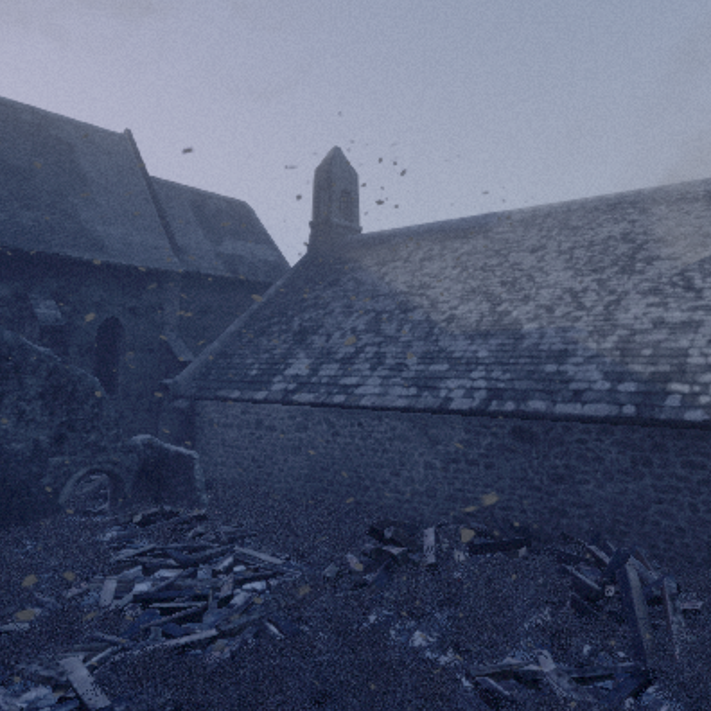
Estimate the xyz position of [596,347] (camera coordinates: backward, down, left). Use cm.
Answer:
(-1215, -19, -533)

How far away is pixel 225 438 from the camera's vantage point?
1859 cm

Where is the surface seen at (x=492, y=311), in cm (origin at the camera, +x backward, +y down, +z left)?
(-1501, -121, -372)

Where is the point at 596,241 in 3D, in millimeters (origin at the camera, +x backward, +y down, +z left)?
(-15346, -3237, -6894)

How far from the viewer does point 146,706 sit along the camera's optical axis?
7151mm

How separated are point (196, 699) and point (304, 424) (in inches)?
367

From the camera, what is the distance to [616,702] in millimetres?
6587

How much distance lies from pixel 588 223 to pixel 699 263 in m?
4.29

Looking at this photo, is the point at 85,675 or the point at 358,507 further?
the point at 358,507

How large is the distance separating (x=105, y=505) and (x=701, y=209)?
17.8 metres

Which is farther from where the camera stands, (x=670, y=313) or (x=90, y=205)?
(x=90, y=205)

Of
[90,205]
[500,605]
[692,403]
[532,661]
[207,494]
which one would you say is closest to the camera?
[532,661]

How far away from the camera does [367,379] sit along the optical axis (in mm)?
15456

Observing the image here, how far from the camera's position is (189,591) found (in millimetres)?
10364

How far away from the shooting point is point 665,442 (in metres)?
10.2

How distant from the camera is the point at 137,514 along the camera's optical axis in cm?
1434

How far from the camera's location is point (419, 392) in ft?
45.9

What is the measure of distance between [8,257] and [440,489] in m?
14.2

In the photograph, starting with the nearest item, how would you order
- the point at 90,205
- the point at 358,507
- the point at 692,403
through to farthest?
the point at 692,403 < the point at 358,507 < the point at 90,205

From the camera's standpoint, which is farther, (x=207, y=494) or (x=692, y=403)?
(x=207, y=494)

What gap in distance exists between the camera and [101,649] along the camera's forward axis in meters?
8.59

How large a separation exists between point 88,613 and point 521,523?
25.3 ft

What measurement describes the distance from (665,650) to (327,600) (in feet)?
15.8
